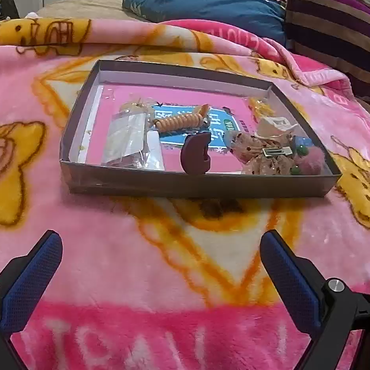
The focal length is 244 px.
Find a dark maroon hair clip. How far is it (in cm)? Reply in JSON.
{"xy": [194, 156], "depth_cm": 17.9}
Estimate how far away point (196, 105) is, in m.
0.340
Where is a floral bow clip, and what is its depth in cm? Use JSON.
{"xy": [267, 153], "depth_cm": 25.0}
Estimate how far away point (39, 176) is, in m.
0.223
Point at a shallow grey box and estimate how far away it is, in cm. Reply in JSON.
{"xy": [199, 189], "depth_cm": 21.2}
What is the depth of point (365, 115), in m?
0.448
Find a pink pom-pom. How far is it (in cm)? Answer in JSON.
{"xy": [314, 161], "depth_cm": 22.7}
